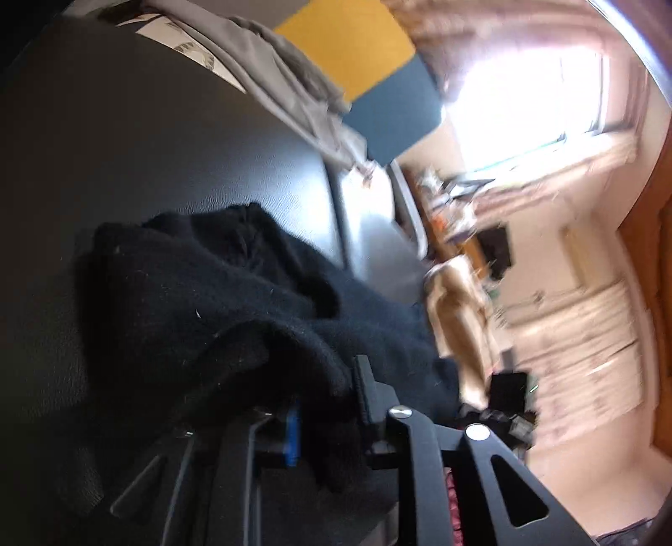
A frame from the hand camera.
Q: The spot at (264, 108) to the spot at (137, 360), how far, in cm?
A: It's about 32.5 centimeters.
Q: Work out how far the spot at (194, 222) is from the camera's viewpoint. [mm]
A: Estimated at 134 millimeters.
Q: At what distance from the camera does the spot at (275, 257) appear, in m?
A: It's about 0.174 meters away.
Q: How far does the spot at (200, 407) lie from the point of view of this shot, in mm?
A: Approximately 81 millimeters.
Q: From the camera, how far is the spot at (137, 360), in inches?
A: 2.9 inches or so.
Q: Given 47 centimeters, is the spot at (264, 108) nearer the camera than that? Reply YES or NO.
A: YES.
